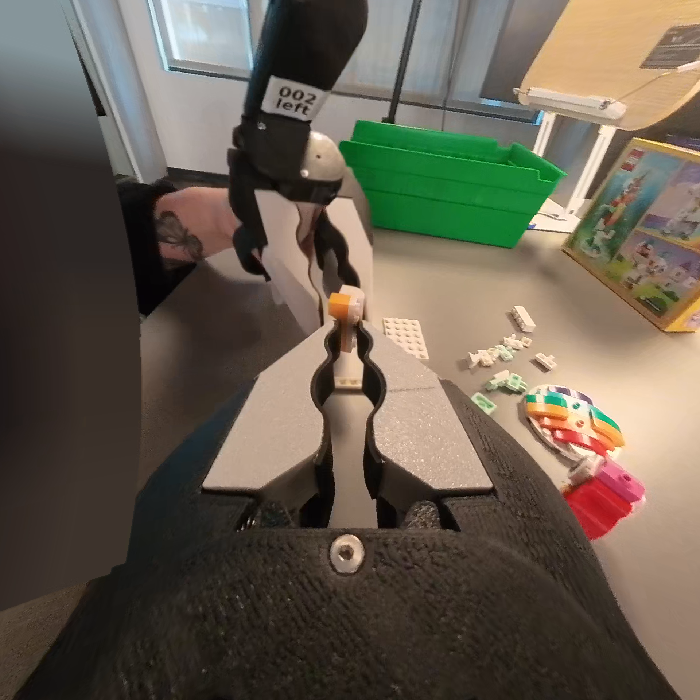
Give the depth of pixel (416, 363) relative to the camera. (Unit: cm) 10.4
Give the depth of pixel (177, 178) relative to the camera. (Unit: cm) 281.5
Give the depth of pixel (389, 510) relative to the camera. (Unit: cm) 16.0
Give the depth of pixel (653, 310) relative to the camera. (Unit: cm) 32.5
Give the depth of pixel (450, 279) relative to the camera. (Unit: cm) 35.2
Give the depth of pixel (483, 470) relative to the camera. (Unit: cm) 6.8
